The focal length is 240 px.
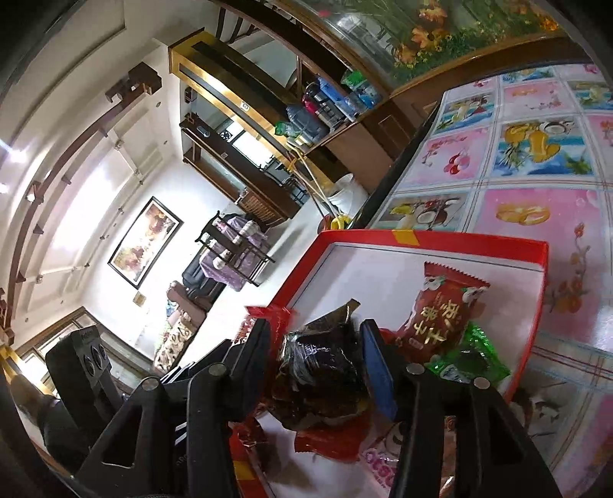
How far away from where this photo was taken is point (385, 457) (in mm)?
90

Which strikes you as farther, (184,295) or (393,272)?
(184,295)

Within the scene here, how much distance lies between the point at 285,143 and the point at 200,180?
3.562 metres

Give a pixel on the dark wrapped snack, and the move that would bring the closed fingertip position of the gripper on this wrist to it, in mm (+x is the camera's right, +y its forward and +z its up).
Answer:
(321,377), offset (3, -21, -20)

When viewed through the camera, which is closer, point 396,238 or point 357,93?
point 396,238

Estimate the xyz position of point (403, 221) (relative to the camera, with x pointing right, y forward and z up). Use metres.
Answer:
(0.107, 0.264, 0.049)

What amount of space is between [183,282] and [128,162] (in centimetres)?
258.7

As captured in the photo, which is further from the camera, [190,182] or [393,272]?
[190,182]

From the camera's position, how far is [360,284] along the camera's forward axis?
0.231 meters

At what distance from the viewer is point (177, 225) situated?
14.501 ft

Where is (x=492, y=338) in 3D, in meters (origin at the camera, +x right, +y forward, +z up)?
(0.108, 0.106, -0.045)

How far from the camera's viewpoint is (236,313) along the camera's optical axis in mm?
2881

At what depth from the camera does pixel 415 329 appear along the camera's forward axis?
137 mm

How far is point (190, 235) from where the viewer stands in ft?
14.923

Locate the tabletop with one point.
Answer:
(536, 206)

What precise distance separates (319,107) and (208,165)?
12.310 feet

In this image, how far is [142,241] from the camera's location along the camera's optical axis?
4053mm

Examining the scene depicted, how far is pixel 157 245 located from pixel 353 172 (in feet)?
14.528

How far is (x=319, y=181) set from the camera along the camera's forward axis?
2055 millimetres
